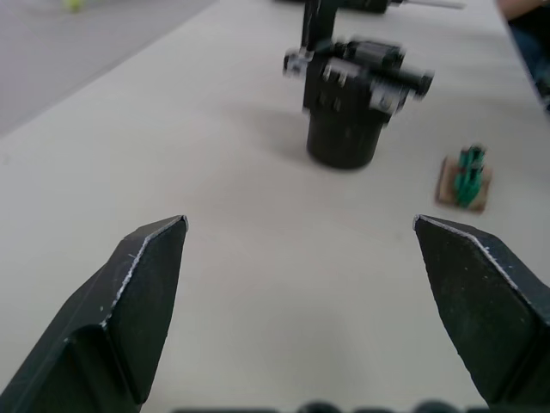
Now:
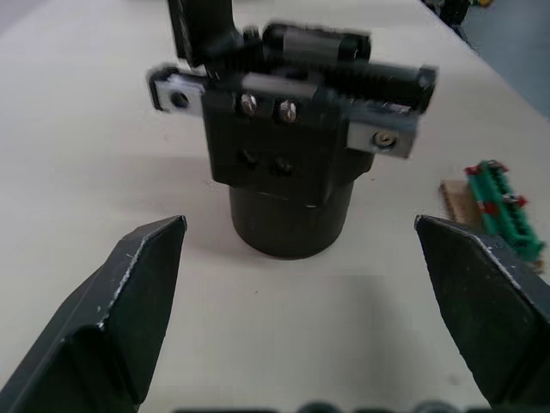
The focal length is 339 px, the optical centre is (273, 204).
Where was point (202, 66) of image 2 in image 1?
[312, 53]
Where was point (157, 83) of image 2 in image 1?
[288, 59]
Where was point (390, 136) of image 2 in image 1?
[389, 102]
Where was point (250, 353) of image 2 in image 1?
[298, 197]
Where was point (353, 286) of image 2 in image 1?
[361, 188]
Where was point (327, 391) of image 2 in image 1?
[329, 220]
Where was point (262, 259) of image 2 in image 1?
[316, 166]
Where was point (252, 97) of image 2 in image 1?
[328, 71]
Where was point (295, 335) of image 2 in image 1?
[322, 198]
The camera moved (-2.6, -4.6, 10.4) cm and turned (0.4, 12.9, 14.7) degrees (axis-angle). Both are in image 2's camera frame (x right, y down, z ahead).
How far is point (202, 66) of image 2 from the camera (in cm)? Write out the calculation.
In image 1: (312, 53)
Lens distortion: small
Without the rotation = (312, 53) rotated by (-0.4, -12.9, -14.7) degrees = (196, 59)
Disparity in y = 59 - 66 = -7 px, too small to triangulate
Depth ~ 10.6 cm
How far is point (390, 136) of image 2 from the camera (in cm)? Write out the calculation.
In image 1: (389, 102)
Lens distortion: small
Without the rotation = (389, 102) rotated by (-0.4, -12.9, -14.7) degrees = (282, 93)
Disparity in x = 282 - 390 = -108 px
Pixels from centre = 282 - 273 = 9 px
Depth = (focal length * move right - pixels from centre * move ahead) / disparity = (339 * (-2.6) - 9 * 10.4) / (-108) = (-881.4 - 93.6) / (-108) = -975 / (-108) = 9.0 cm
